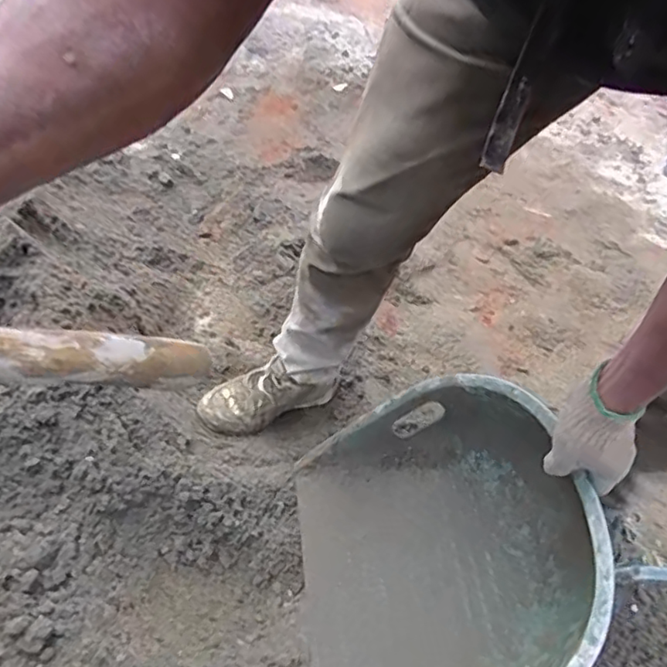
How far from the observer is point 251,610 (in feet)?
2.68

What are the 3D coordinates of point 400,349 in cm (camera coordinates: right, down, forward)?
(13.5, 3.6, 118.8)

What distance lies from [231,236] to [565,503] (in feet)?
3.00

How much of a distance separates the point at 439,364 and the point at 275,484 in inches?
16.72

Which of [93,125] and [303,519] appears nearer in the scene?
[93,125]

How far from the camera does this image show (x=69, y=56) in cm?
30.3

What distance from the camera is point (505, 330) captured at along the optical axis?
4.095 ft

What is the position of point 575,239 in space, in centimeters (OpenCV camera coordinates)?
(59.4, -22.6, 147.8)

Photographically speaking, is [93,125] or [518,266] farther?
[518,266]

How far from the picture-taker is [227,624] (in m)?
0.77

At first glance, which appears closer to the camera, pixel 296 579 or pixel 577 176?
pixel 296 579

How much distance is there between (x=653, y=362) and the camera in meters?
0.47

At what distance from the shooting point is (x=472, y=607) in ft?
2.38

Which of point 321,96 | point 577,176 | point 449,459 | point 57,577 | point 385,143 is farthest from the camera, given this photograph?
point 321,96

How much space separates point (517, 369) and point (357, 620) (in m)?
0.62

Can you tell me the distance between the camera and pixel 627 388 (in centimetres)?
50.1

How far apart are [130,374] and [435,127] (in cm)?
35.3

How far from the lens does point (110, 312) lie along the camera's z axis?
38.10 inches

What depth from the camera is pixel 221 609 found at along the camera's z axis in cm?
79.2

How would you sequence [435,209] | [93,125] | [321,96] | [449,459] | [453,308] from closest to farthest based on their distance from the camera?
[93,125], [435,209], [449,459], [453,308], [321,96]

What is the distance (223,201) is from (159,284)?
13.08 inches

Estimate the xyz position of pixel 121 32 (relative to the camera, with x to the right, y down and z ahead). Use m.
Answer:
(-0.100, -0.142, 0.312)

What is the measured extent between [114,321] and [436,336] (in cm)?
60.9
